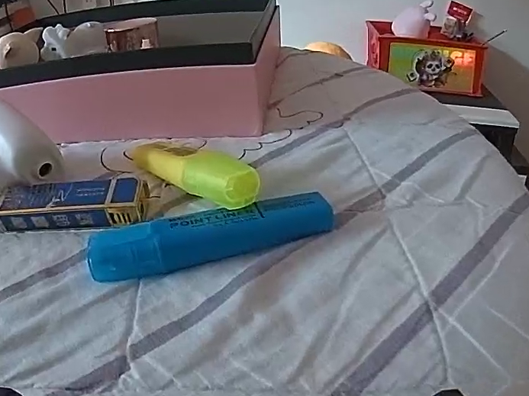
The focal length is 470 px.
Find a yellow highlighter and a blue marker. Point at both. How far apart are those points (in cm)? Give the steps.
Yellow highlighter: pixel (208, 174), depth ≈ 19.5 cm
Blue marker: pixel (161, 246), depth ≈ 18.0 cm
Offset across the image ≈ 3.5 cm
Depth offset = 19.5 - 18.0 = 1.5 cm
Total distance = √(offset across the image² + depth offset²) = √(3.5² + 1.5²) = 3.8 cm
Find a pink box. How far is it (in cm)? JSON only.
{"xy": [191, 101], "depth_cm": 27.2}
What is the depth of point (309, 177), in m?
0.231
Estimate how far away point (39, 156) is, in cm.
22.8
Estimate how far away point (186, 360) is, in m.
0.149
